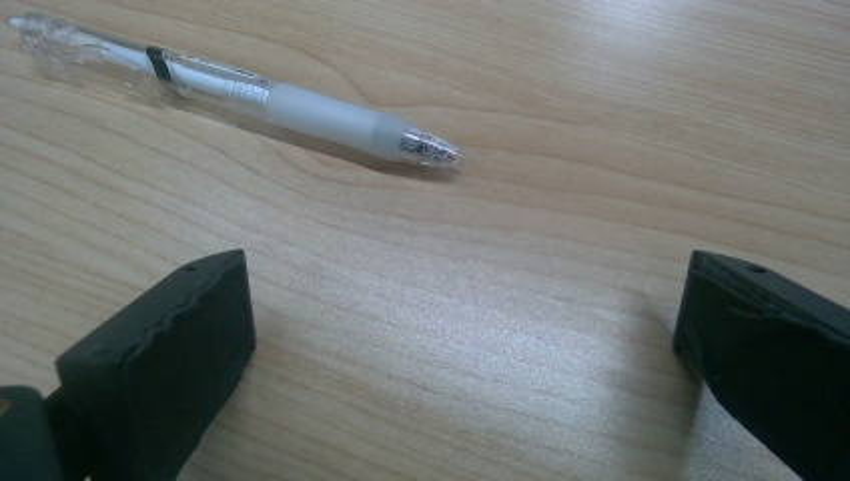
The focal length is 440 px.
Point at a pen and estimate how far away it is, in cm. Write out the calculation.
Location: (67, 45)
Opposite edges: (229, 111), (241, 69)
Size in pixels = √((241 − 229)² + (111 − 69)²) = 44 px
True size ≈ 1.2 cm
Distance from the camera = focal length × true size / size in pixels = 440 × 1.2 / 44 = 12.0 cm
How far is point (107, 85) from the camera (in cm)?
13.3
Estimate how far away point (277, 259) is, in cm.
10.6
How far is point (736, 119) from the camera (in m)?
0.125
